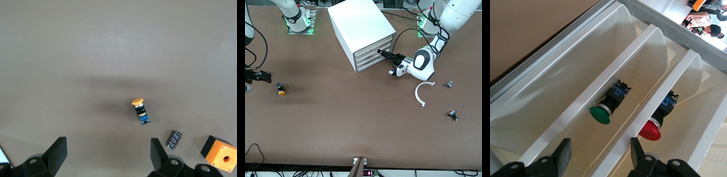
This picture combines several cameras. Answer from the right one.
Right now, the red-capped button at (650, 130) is 7.2 centimetres from the gripper tips.
